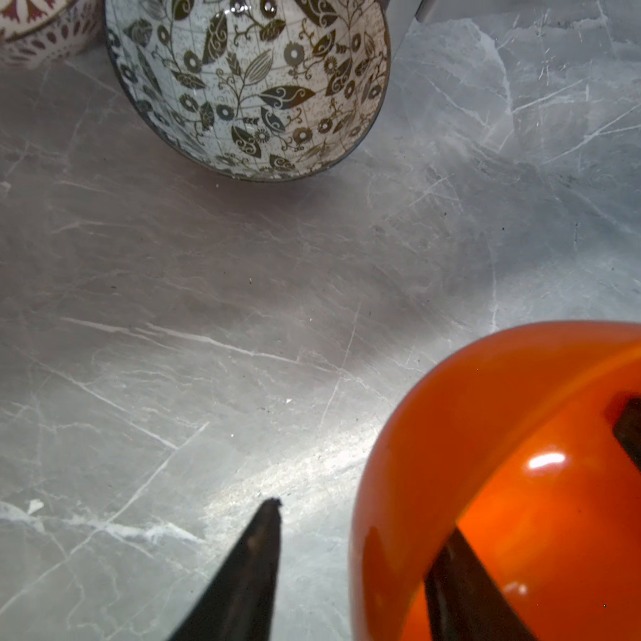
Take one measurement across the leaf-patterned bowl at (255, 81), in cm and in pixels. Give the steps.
Physical size ≈ 10.8 cm
Edges: (125, 90), (385, 90)
Apparent size = 385 − 125 = 260 px
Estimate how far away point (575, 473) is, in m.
0.14
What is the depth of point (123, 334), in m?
0.19
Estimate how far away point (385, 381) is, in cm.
22.6
